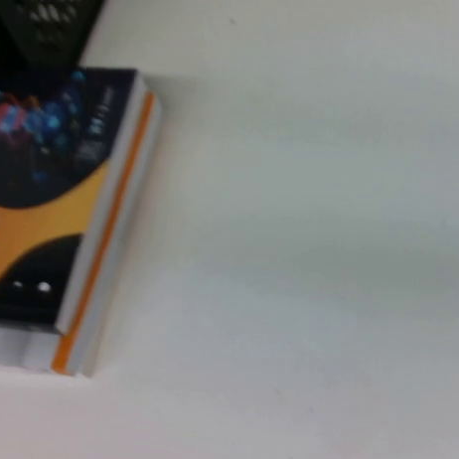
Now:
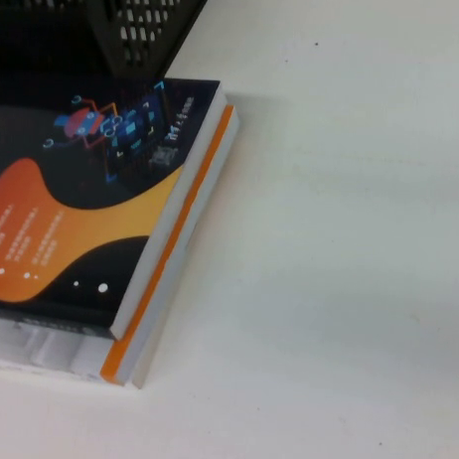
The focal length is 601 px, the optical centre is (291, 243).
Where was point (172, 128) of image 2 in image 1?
[94, 121]
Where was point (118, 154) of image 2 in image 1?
[43, 149]
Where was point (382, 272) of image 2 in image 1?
[307, 247]
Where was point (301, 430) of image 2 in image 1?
[242, 399]
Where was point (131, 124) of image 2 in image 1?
[53, 118]
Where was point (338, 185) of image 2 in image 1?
[262, 164]
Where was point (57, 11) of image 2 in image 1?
out of view
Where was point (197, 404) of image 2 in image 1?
[145, 385]
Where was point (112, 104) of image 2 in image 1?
[32, 97]
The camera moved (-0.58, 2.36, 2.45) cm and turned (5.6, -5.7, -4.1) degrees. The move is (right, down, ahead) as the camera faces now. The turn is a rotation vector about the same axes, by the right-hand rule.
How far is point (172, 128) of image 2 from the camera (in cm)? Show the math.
Match in image 1: (94, 121)
Lens distortion: small
Corrected for the turn = (94, 121) rotated by (-5.6, 5.7, 4.1) degrees = (168, 172)
Disparity in y = 172 − 128 = 44 px
Pixels from centre = 172 − 243 = -71 px
Depth = (focal length × move down − pixels from centre × move ahead) ÷ disparity = (601 × 2.36 − (-71) × 2.45) ÷ 44 = (1418.36 − (-173.95)) ÷ 44 = 1592.31 ÷ 44 = 36.2 cm
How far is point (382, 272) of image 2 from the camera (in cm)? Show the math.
Match in image 1: (307, 247)
Lens distortion: small
Corrected for the turn = (307, 247) rotated by (-5.6, 5.7, 4.1) degrees = (365, 310)
Disparity in y = 310 − 272 = 38 px
Pixels from centre = 310 − 243 = 67 px
Depth = (focal length × move down − pixels from centre × move ahead) ÷ disparity = (601 × 2.36 − 67 × 2.45) ÷ 38 = (1418.36 − 164.15) ÷ 38 = 1254.21 ÷ 38 = 33.0 cm
